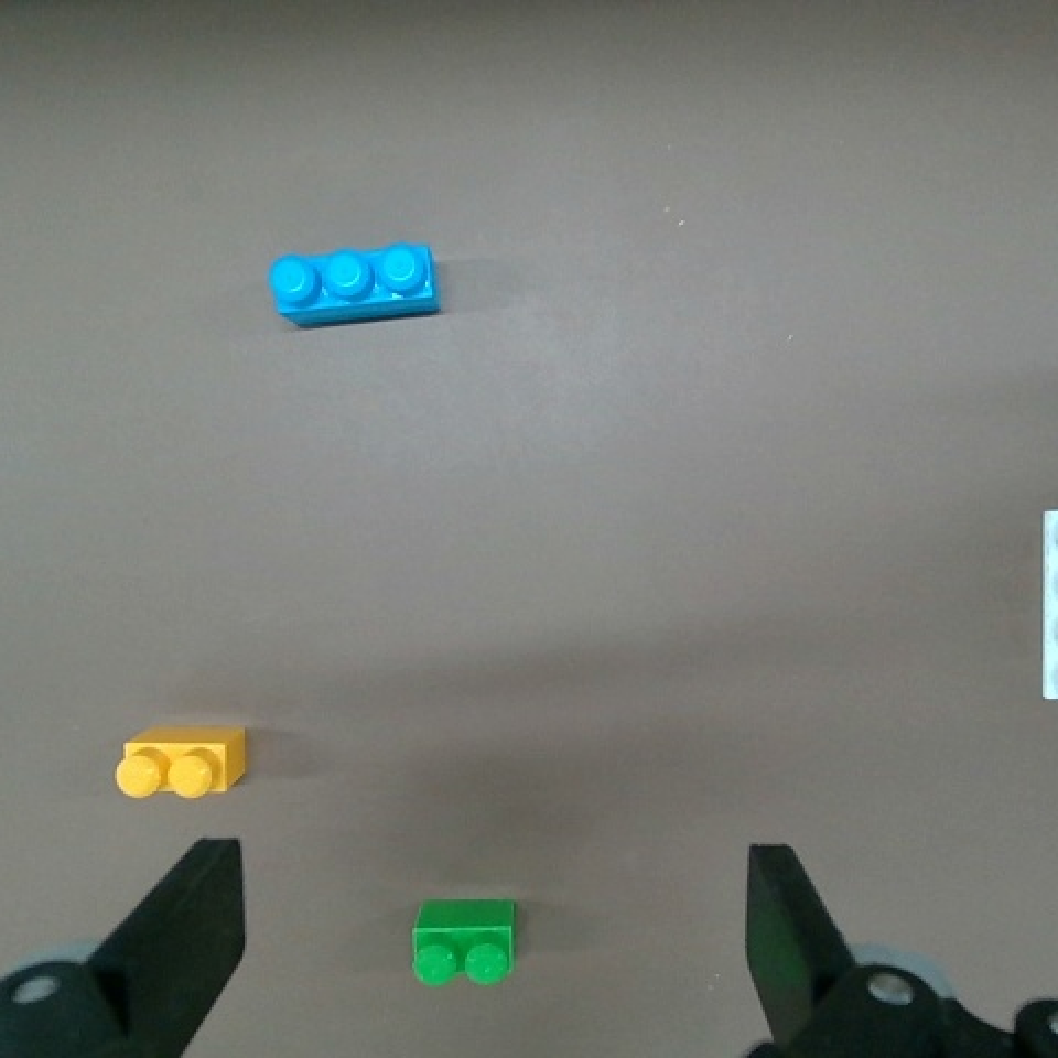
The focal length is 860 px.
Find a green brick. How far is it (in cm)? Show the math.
Position in the image: (466, 942)
Opposite edges: (411, 943), (514, 943)
Apparent size = 514 - 411 = 103 px
True size ≈ 6.5 cm
Distance = focal length * true size / apparent size = 860 * 6.5 / 103 = 54.3 cm
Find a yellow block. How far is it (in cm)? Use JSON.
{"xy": [186, 763], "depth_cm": 51.1}
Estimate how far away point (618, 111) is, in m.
0.541
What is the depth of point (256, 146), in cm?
53.6
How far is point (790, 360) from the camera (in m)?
0.555
